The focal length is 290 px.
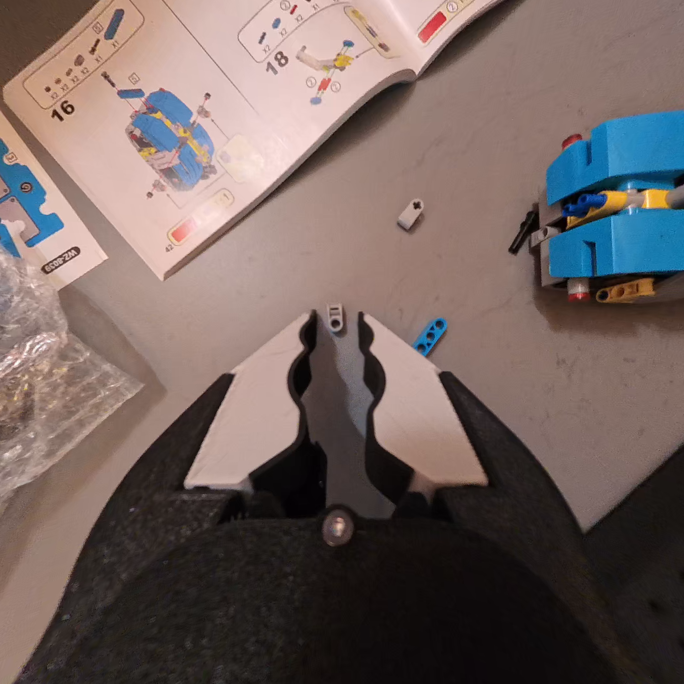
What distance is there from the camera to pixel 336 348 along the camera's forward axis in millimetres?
156

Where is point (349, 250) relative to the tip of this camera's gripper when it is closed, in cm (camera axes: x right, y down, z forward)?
(0.4, -3.7, 0.7)

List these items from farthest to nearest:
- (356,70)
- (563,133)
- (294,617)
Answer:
1. (563,133)
2. (356,70)
3. (294,617)

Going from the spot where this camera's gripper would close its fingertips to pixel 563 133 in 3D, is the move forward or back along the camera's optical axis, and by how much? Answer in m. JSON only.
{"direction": "forward", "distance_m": 0.018}

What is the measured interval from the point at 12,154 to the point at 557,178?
276 mm

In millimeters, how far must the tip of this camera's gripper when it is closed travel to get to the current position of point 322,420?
58

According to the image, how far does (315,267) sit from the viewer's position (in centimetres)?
15.8

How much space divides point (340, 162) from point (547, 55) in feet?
0.474

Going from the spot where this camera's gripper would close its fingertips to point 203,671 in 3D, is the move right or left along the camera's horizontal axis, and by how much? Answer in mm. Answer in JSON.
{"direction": "left", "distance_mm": 18}

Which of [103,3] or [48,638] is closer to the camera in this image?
[48,638]

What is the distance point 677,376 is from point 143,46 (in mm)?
345

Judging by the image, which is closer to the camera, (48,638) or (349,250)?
(48,638)

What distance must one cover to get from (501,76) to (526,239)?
0.324ft

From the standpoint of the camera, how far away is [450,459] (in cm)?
6.8

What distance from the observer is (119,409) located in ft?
0.482

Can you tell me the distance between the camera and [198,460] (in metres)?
0.067

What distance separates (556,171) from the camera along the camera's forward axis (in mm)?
137

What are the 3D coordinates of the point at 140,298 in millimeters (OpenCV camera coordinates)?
(-106, -23, 151)

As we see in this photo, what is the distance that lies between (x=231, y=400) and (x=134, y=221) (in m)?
0.130

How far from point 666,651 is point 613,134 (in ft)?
0.776

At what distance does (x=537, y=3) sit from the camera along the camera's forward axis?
0.174m

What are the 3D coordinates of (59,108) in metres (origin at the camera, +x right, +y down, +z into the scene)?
(-0.147, -0.122, 0.150)

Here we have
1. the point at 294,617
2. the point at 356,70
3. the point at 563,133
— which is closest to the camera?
the point at 294,617

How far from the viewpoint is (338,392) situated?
155 millimetres

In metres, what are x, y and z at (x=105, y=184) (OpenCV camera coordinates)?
(-0.124, -0.083, 0.150)

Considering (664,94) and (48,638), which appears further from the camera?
(664,94)

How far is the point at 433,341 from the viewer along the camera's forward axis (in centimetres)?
15.2
